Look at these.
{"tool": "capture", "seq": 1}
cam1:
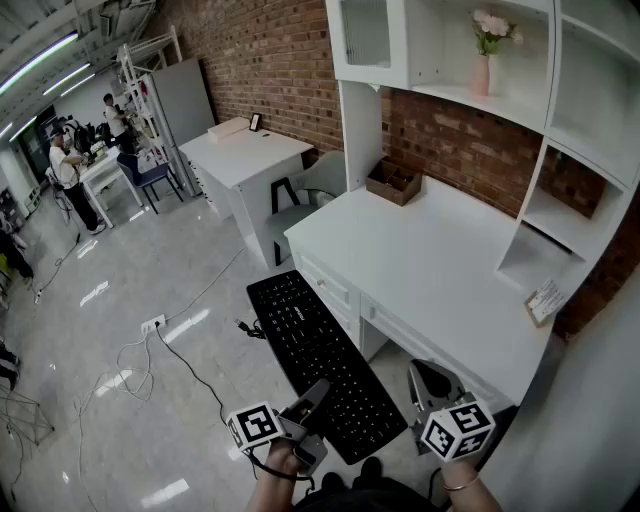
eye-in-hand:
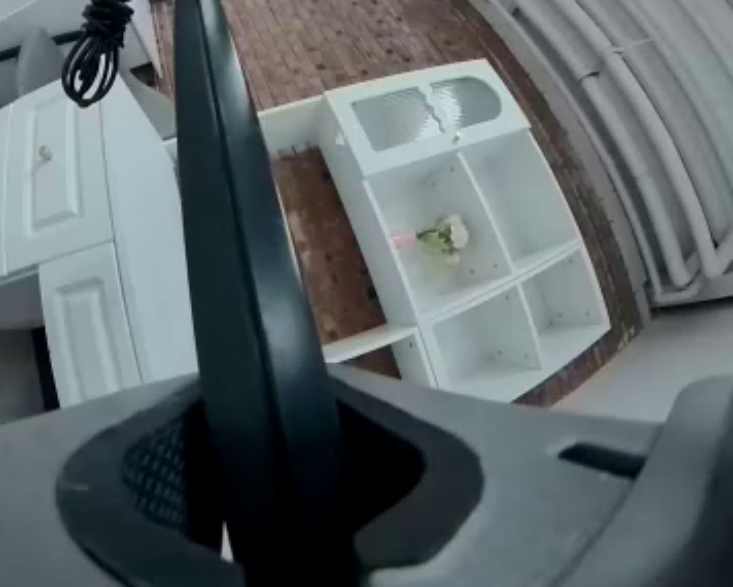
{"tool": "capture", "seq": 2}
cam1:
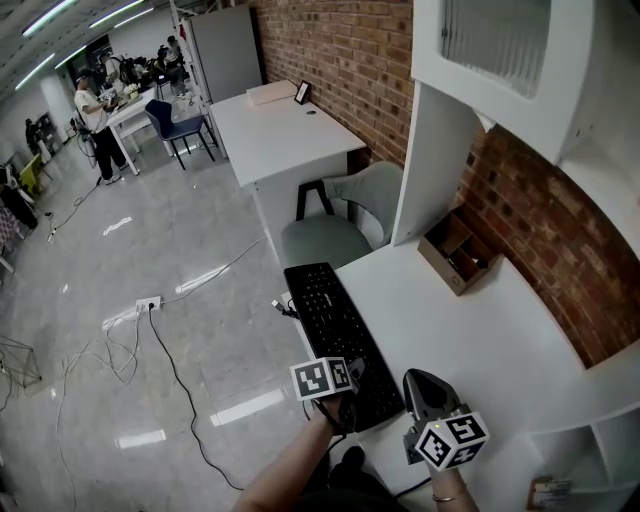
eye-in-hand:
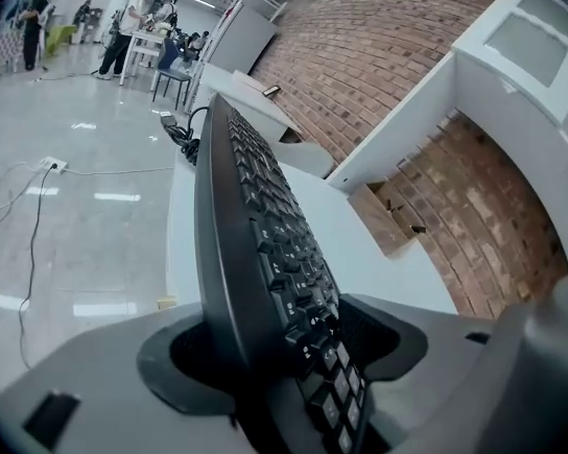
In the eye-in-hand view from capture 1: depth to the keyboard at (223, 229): 8 centimeters.
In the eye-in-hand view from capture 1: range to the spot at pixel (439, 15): 135 centimeters.
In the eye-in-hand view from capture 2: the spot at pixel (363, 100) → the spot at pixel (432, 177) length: 50 centimeters.
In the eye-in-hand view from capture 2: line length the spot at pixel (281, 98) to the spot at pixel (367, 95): 75 centimeters.
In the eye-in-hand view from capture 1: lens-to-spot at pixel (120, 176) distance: 38 centimeters.
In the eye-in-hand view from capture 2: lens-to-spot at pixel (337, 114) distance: 71 centimeters.
